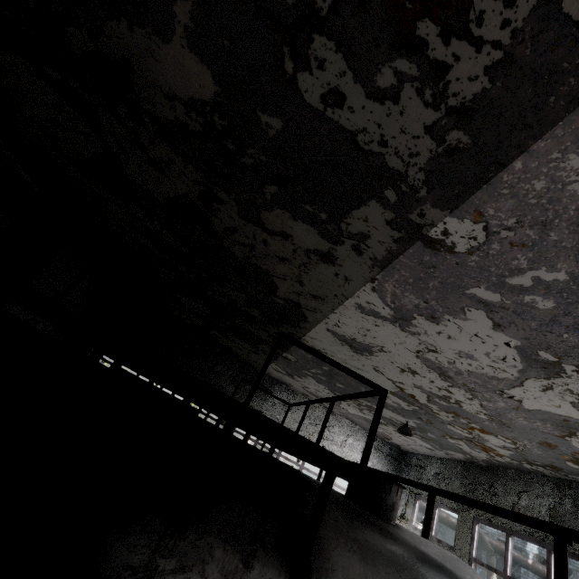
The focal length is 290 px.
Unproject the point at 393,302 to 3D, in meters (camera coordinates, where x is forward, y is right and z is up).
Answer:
(5.38, 1.94, -0.24)

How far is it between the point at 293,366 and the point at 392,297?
7.55m

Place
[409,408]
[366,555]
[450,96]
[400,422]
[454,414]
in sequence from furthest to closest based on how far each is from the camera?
[400,422] > [409,408] > [454,414] > [366,555] > [450,96]

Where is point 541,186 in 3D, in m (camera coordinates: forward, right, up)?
(2.82, 2.45, 1.00)

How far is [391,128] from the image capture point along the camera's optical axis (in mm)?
2980

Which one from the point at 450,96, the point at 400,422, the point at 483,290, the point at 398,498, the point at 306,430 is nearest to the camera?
the point at 450,96

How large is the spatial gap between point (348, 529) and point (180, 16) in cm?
565

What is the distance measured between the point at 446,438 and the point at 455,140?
11.3m

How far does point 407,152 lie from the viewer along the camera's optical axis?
122 inches

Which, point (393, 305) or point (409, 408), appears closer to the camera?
point (393, 305)

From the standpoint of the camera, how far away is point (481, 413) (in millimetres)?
7633

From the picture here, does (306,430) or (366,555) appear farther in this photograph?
(306,430)

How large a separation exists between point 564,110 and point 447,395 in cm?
710

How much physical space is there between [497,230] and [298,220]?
105 inches

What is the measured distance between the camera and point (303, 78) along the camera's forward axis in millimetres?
2963

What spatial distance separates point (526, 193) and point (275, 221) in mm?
3350

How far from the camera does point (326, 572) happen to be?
2.54 metres

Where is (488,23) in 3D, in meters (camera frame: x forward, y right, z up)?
(2.12, 1.46, 1.95)

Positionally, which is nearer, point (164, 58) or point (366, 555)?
point (366, 555)

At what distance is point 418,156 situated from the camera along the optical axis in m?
3.09

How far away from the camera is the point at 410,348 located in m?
6.50

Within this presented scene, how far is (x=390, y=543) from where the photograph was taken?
3217 millimetres

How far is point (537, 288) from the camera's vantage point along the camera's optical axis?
3.76 meters
